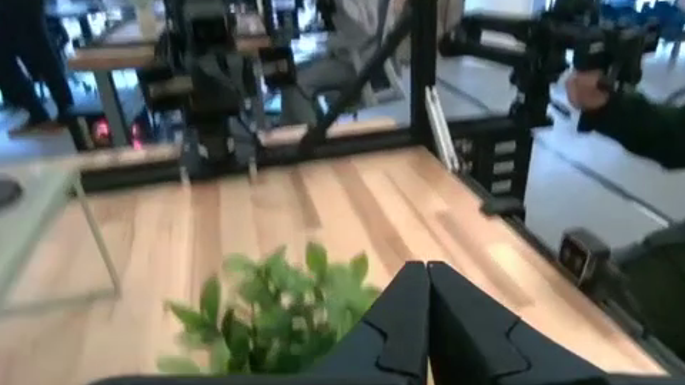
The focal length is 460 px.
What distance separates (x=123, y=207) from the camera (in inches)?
28.45

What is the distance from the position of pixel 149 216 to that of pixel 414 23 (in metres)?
0.51

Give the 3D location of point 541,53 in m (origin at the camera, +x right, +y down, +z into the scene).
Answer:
(0.375, -0.262, 0.845)

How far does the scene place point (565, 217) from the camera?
218.2cm

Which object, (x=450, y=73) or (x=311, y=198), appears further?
(x=450, y=73)

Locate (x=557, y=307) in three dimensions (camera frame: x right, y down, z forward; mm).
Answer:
(220, 118, 452)

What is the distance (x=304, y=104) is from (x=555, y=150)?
1653 mm

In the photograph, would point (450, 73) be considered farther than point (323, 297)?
Yes

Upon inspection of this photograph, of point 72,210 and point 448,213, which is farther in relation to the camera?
point 72,210

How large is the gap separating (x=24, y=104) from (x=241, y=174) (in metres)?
3.87

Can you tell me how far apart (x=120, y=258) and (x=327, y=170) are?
1.116 feet

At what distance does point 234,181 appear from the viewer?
30.52 inches

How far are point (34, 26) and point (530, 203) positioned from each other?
369.6cm

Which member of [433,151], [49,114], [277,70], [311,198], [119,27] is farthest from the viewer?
[49,114]

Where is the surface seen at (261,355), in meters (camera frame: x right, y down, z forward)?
(-0.047, 0.096, 0.274)

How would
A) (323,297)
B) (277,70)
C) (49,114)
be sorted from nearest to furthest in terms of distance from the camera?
(323,297)
(277,70)
(49,114)

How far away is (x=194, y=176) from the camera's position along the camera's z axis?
0.78 metres

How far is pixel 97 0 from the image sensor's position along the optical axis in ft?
12.02

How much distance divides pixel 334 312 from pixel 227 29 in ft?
1.48

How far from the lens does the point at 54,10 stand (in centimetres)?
363.4

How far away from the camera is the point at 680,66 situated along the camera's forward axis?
3769 mm

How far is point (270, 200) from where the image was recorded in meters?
0.71

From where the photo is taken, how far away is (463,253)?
55.1cm
